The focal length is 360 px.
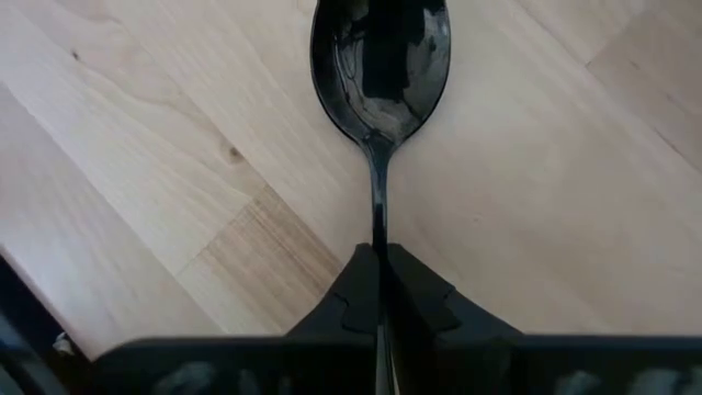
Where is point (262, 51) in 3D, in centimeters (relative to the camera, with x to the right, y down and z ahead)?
(-2.9, -4.8, 11.5)

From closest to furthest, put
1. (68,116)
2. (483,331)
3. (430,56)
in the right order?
(483,331)
(430,56)
(68,116)

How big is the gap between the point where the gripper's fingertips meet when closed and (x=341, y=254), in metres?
0.014

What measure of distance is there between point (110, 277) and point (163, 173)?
0.138ft

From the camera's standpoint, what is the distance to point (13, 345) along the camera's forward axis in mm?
122

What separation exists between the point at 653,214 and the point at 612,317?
3.2cm

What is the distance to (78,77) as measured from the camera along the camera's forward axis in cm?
12.1

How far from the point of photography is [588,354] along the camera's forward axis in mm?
34

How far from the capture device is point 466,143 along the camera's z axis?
0.352 feet

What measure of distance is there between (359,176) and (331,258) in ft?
0.090

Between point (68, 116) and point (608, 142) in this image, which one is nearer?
point (608, 142)

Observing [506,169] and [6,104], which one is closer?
[506,169]

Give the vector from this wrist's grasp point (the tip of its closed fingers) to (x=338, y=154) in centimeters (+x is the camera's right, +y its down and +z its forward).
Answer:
(-1.5, -3.3, 0.2)

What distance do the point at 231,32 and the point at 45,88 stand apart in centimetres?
6.9

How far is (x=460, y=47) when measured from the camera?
10.7cm

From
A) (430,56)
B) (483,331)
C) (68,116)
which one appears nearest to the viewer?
(483,331)

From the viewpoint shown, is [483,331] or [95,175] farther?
[95,175]

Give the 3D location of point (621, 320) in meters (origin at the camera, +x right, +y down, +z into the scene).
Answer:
(0.080, 0.036, 0.104)

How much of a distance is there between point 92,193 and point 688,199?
18.9 centimetres

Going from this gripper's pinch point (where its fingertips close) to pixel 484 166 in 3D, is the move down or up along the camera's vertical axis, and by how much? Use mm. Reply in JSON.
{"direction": "up", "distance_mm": 28}

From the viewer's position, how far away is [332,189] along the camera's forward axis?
0.370 feet

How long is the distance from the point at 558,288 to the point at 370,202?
62mm

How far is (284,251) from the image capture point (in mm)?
116

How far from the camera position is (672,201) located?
0.100m

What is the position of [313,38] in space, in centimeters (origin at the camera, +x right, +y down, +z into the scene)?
(-1.1, -4.4, 9.8)

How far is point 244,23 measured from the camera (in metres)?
0.116

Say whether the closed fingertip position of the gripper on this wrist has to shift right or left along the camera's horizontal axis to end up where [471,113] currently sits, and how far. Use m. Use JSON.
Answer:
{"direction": "right", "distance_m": 0.025}
